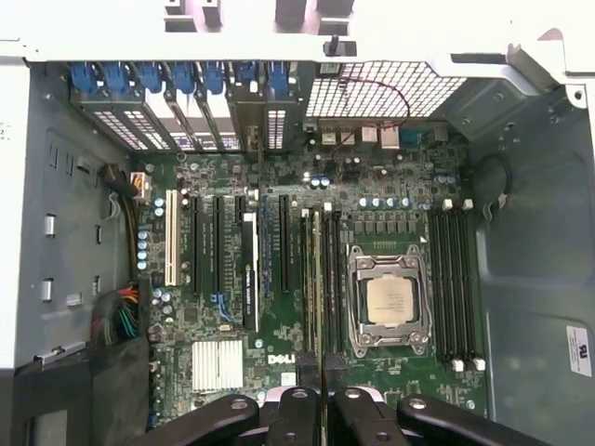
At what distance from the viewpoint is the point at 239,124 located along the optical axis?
0.921 feet

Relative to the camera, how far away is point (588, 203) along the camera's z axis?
23.1 centimetres

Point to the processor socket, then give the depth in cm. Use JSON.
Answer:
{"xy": [388, 298], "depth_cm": 34.0}

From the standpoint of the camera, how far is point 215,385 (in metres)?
0.32

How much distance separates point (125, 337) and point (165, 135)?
16.7 centimetres

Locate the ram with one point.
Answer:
(317, 279)

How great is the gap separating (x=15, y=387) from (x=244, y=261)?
0.15 metres

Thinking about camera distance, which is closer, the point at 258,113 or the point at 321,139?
the point at 258,113

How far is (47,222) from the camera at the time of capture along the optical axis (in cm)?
21.6

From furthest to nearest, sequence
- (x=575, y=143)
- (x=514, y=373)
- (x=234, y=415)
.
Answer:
(x=514, y=373) > (x=575, y=143) > (x=234, y=415)

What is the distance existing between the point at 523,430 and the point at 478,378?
54mm

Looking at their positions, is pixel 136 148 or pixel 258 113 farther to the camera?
pixel 136 148

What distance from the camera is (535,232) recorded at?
283 mm

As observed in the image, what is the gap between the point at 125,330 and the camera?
0.970ft

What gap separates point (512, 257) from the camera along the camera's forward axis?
12.27 inches

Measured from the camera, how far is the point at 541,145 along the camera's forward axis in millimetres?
271

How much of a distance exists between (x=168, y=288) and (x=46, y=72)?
0.19 meters

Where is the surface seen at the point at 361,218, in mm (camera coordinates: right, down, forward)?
(62, -9, 353)

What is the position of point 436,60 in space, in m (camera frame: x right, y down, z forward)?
(0.087, -0.104, 0.226)
